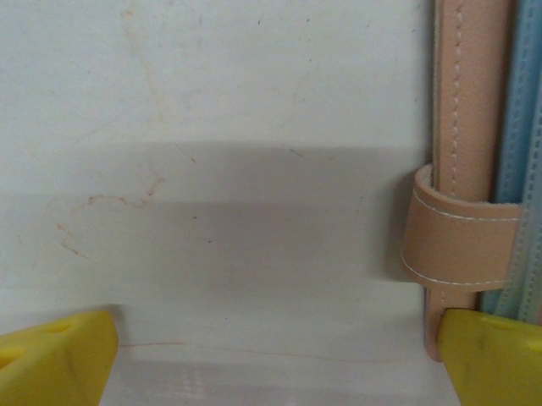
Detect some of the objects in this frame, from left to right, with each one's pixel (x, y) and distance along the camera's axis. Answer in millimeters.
tan leather strap: [458, 246]; 67 mm
tan leather strap: [472, 36]; 59 mm

